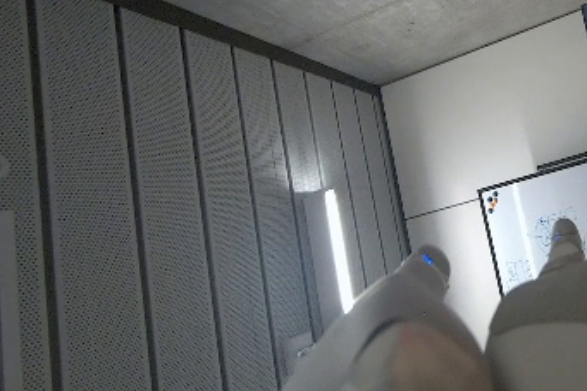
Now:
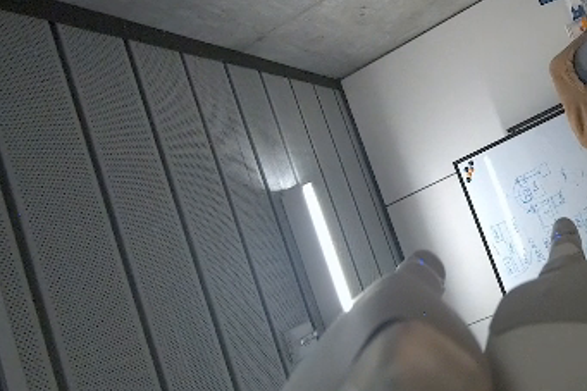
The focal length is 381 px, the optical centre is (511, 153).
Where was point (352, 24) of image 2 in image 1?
[398, 37]
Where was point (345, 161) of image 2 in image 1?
[372, 168]
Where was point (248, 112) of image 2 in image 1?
[286, 110]
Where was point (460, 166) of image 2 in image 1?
[484, 195]
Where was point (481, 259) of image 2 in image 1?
[492, 292]
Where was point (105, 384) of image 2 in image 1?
[98, 377]
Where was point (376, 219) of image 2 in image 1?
[393, 232]
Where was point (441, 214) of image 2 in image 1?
[459, 238]
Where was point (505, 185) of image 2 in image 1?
[527, 222]
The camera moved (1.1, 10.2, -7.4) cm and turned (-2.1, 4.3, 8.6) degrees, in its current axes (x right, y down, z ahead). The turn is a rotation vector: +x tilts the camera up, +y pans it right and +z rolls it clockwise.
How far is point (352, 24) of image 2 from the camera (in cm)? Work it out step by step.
Same point in image 1: (398, 37)
Lens distortion: small, but non-square pixels can throw off triangulation
Depth by eye ≈ 213.6 cm
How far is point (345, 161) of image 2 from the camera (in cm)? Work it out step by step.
Same point in image 1: (372, 168)
Lens distortion: small
Corrected for the turn = (372, 168) rotated by (2.1, -4.3, -8.6) degrees = (342, 178)
Parallax in y = 178 - 161 = 17 px
Pixels from centre = 178 - 153 = 25 px
Depth = (focal length * move down - pixels from centre * move ahead) / parallax = (381 * 10.2 - 25 * (-7.4)) / 17 = (3886.2 - (-185)) / 17 = 4071.2 / 17 = 239.5 cm
